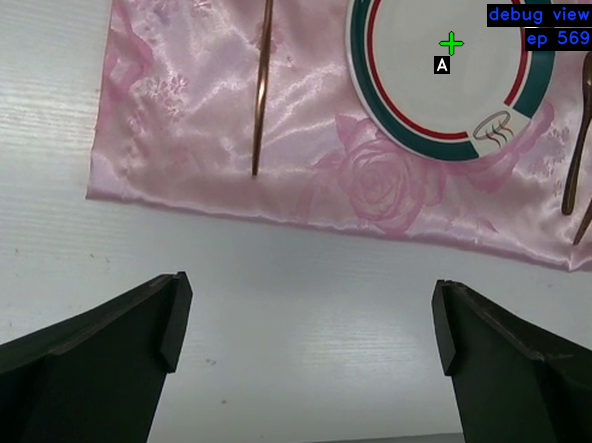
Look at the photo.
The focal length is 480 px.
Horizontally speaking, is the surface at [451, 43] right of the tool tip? Yep.
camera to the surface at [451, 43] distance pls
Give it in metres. 0.416
